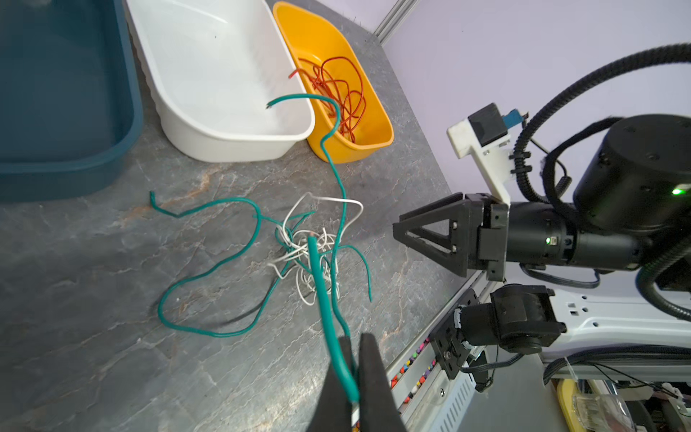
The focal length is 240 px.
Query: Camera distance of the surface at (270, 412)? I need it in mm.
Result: 219 mm
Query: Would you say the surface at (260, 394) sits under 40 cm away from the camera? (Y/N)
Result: Y
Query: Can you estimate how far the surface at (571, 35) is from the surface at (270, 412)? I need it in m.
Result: 0.816 m
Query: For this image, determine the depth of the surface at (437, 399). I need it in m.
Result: 0.351 m
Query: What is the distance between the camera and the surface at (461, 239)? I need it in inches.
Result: 8.5 in
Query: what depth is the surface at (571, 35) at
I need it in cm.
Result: 52.2 cm
